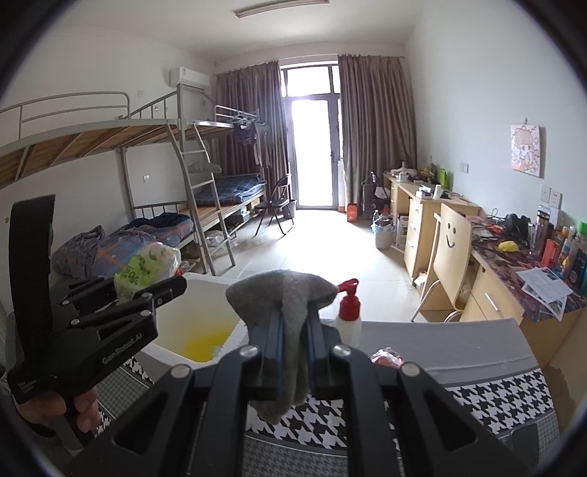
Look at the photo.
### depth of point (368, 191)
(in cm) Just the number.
295.9

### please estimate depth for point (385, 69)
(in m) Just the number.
2.470

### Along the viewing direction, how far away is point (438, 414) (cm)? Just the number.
4.2

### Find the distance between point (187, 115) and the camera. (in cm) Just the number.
276.7

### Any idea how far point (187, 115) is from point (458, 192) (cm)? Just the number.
375.3

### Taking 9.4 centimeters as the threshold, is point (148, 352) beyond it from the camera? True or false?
True.

